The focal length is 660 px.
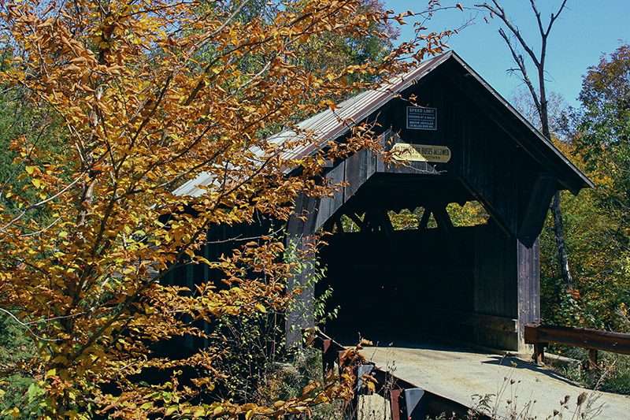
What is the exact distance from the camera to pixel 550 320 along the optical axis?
46.1ft

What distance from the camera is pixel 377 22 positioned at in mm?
4008

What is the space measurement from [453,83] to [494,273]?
3.41 metres

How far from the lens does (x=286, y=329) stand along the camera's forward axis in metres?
8.84

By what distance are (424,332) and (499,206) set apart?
393cm

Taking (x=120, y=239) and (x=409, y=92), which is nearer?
(x=120, y=239)

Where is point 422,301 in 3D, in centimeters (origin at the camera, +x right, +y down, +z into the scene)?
(229, 194, 1404)

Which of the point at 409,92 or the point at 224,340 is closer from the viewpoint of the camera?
the point at 224,340

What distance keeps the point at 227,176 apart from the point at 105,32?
110 centimetres

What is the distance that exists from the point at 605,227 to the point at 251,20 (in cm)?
1451

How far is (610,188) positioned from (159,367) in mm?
13504

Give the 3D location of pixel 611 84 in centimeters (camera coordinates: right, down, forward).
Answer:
(1813, -766, 4038)

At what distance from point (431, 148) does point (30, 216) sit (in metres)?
6.52

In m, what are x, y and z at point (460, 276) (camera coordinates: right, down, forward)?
(2.76, 1.26, 12.56)

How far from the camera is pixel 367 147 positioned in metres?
4.57

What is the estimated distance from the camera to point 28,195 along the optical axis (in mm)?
11945

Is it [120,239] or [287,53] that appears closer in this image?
[287,53]

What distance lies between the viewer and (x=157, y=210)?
4.37m

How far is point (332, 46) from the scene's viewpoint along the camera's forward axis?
430 centimetres

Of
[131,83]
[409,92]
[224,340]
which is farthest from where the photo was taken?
[409,92]

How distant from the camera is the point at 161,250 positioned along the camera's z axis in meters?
3.90

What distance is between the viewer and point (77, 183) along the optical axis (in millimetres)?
4270

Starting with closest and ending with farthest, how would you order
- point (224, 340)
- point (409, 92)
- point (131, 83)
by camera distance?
point (131, 83), point (224, 340), point (409, 92)
